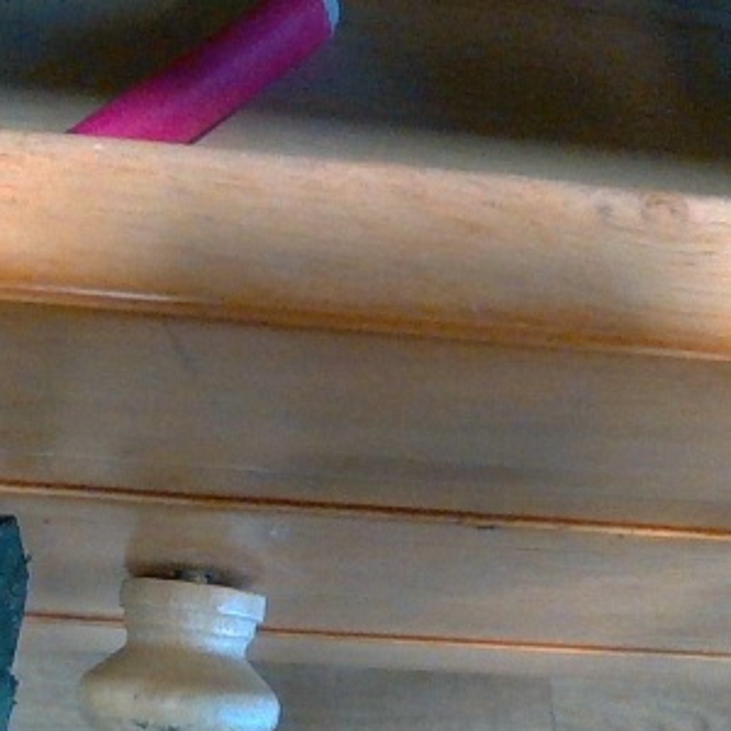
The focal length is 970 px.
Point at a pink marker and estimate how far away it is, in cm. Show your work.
Pixel: (213, 67)
Edges: (195, 49), (236, 110)
Span in pixels = √((236 − 195)² + (110 − 49)²) = 73 px
Physical span ≈ 1.4 cm
Depth = focal length × physical span / span in pixels = 970 × 1.4 / 73 = 18.6 cm
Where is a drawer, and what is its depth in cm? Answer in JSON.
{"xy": [330, 249], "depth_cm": 6.6}
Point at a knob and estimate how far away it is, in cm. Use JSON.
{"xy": [181, 668], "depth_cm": 10.8}
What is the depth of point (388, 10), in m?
0.213
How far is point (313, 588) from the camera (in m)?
0.122
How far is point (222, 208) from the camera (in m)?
0.065
